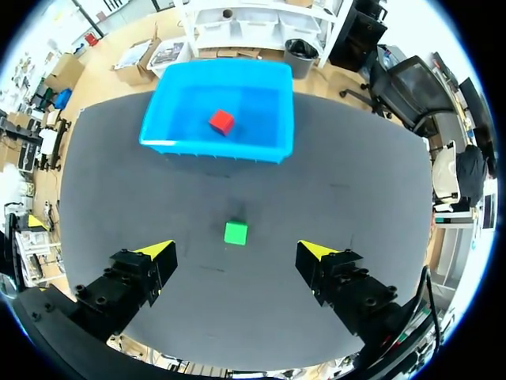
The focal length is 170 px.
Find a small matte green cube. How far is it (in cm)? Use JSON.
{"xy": [236, 229], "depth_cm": 23.4}
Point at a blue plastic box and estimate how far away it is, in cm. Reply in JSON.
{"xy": [254, 90], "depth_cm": 28.7}
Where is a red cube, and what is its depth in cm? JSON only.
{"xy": [222, 120], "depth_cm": 25.1}
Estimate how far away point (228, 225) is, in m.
0.24
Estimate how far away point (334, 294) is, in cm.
6.2
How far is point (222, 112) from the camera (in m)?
0.25
